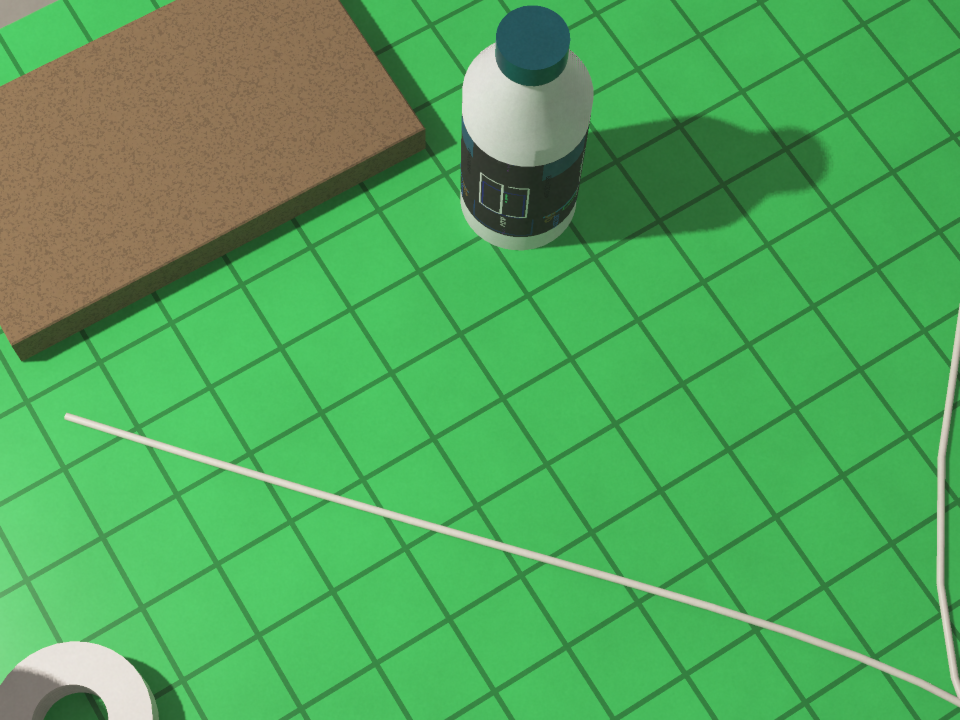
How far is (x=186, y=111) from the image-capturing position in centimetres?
81.9

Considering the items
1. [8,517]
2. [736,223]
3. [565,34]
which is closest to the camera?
[565,34]

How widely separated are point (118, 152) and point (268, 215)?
3.04 inches

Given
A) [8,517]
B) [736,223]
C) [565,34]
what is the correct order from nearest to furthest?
[565,34]
[8,517]
[736,223]

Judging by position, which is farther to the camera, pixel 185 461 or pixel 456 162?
pixel 456 162

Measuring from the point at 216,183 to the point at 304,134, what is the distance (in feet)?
0.157

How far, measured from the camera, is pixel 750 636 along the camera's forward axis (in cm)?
75.7

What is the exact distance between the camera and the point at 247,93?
0.823 metres

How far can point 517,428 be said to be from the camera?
2.588 ft

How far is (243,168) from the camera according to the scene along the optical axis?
2.654 ft

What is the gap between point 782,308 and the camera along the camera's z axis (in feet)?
2.666

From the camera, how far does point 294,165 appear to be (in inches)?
31.90

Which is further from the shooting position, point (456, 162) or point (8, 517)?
point (456, 162)

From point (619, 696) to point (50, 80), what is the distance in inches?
15.45

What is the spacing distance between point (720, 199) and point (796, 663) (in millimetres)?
225

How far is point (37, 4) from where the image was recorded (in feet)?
6.325

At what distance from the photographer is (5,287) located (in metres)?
0.785

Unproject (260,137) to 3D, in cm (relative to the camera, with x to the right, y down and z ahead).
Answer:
(-10.4, -10.5, 81.5)

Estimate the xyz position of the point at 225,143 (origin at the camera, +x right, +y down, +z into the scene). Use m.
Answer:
(-0.120, -0.102, 0.814)

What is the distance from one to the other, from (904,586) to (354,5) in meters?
0.388

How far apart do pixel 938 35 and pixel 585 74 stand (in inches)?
9.17

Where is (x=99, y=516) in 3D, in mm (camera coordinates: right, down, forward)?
(-170, 70, 770)
